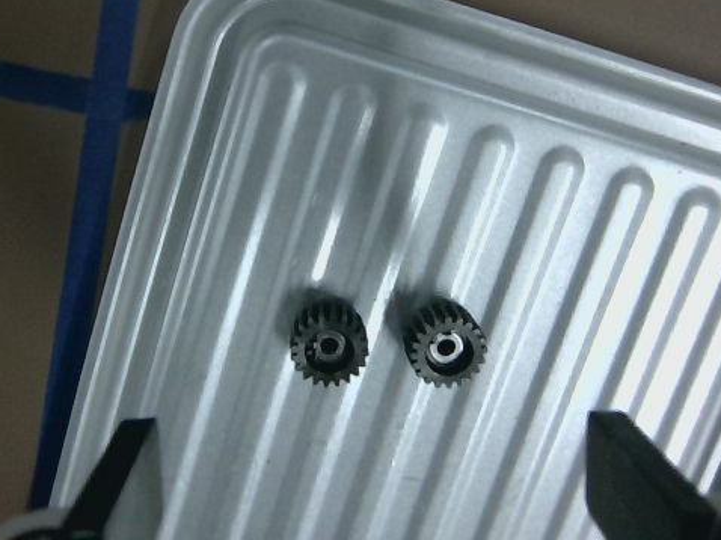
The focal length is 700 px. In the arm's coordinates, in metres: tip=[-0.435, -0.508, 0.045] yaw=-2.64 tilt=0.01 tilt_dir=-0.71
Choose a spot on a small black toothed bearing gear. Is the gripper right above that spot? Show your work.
Small black toothed bearing gear: at (329, 340)
Spot straight below the gripper: (361, 378)
Gap right in the image ≈ -0.009 m
Gap up in the image ≈ 0.009 m
Image right, in the arm's axes = (cos(yaw), sin(yaw)) = (cos(-2.64), sin(-2.64)) = (-0.877, -0.481)
Image up, in the arm's axes = (-sin(yaw), cos(yaw)) = (0.481, -0.877)
Move = gap right × image right + gap up × image up = -0.009 × (-0.877, -0.481) + 0.009 × (0.481, -0.877) = (0.012, -0.004) m
Goal = tip + move = (-0.435, -0.508) + (0.012, -0.004) = (-0.423, -0.512) m
Distance to move = √(0.012² + (-0.004)²) = 0.013 m
Lined up (within 0.02 m)? 0.013 < 0.02, so yes
